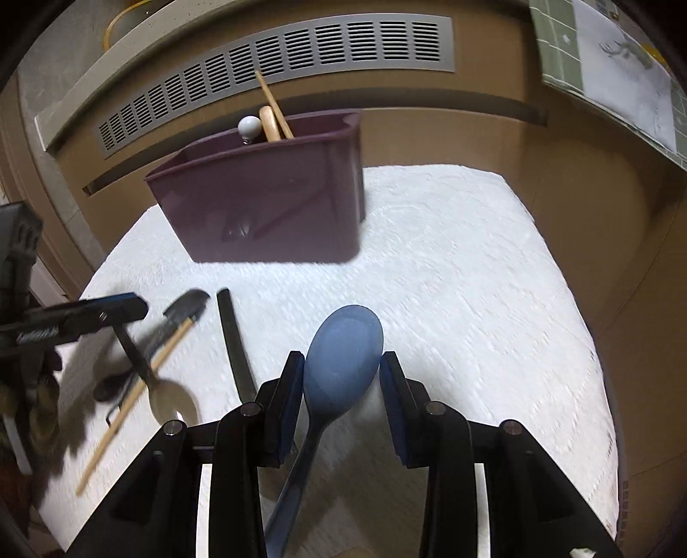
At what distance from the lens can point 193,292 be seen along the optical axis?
21.1 centimetres

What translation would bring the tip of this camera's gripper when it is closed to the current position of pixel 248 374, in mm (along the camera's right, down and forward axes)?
(-59, 16, 22)

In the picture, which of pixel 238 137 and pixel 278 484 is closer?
pixel 278 484

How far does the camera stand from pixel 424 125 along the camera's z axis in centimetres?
27.6

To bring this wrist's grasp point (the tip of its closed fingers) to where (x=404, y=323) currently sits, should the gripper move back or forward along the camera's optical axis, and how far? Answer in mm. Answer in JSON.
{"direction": "forward", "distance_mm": 37}

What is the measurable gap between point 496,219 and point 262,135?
0.235 meters

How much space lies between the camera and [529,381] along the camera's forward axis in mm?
124

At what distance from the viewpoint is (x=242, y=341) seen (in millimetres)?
173

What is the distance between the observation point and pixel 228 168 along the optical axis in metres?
0.155

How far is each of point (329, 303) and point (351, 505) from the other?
13.1 cm

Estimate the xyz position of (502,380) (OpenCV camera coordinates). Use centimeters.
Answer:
(9.5, 5.3, 13.0)

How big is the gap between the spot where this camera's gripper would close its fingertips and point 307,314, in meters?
0.061

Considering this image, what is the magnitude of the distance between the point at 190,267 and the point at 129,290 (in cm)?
9.2

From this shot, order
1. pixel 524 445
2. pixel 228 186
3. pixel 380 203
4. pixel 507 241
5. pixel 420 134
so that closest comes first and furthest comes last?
pixel 524 445 → pixel 228 186 → pixel 507 241 → pixel 380 203 → pixel 420 134

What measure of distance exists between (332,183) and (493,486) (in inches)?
6.79

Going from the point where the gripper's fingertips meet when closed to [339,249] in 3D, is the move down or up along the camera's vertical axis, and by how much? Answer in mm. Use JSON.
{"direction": "up", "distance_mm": 68}

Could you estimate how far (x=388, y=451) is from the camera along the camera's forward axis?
0.116 m

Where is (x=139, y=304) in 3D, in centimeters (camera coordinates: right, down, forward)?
(-15.3, 1.0, 15.7)

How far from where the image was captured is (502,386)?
12.7 centimetres

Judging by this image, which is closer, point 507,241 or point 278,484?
point 278,484

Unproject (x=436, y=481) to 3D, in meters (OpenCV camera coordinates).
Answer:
(0.022, 0.046, 0.048)

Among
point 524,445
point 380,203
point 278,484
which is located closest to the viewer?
point 524,445

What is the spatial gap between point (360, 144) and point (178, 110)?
11.77 inches

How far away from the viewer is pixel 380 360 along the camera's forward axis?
0.124 metres

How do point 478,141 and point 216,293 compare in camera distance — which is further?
point 478,141

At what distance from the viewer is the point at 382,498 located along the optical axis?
9.9 centimetres

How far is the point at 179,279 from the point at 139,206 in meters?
0.323
